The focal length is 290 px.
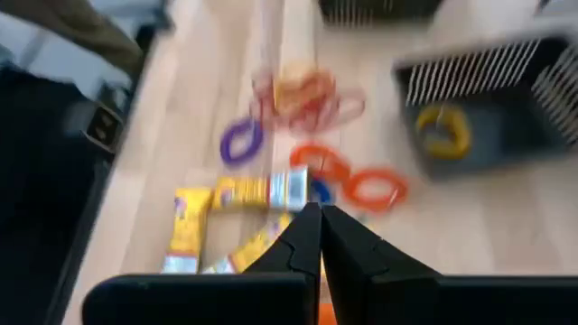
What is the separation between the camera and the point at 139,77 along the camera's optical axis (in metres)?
0.385

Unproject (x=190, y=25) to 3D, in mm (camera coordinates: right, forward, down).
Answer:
(-144, 415, -198)

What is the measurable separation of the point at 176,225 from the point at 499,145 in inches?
12.07

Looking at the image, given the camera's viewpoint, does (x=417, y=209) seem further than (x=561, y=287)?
Yes

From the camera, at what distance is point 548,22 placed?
1.066 ft

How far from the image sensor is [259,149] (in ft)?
1.014

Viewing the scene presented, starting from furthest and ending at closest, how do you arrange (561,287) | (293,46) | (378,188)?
(293,46), (378,188), (561,287)

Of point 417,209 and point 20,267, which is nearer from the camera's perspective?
point 417,209

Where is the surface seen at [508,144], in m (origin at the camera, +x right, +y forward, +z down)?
(0.203, 0.269, -0.018)

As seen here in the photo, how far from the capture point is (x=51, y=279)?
28.1 cm

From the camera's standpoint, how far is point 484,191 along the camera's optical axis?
0.842 ft

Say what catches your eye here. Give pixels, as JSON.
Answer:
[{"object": "bands", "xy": [302, 95]}]

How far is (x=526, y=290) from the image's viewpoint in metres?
0.035

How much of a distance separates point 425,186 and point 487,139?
0.252 feet

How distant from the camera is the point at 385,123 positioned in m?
0.301

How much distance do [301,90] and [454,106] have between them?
6.35 inches

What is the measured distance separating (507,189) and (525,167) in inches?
1.13

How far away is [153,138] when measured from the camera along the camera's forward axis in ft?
1.105
